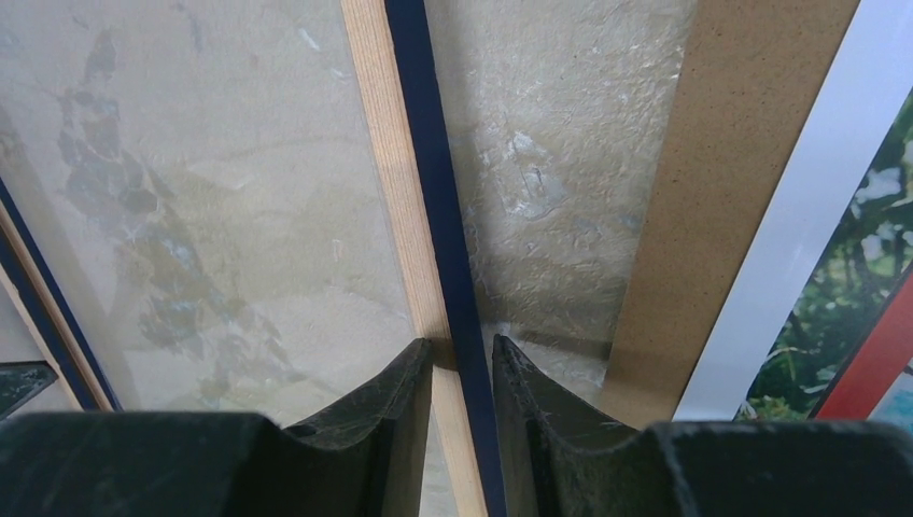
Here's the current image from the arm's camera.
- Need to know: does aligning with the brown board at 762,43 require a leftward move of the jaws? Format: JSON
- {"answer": false}
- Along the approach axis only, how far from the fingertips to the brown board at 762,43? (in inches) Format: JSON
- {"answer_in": 0.6}
